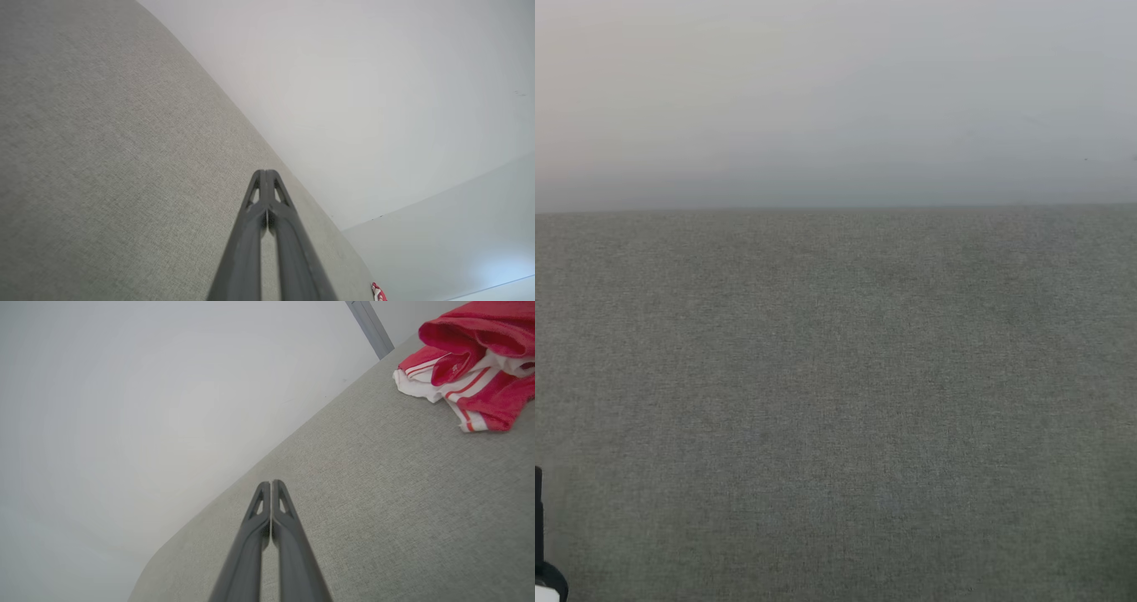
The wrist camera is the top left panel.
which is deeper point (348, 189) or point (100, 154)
point (348, 189)

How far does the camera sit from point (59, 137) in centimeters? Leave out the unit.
14.8

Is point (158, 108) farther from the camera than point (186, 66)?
no

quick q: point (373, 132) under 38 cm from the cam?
no

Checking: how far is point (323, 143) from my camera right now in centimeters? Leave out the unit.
67.0

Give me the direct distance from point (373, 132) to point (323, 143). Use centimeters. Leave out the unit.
15.7

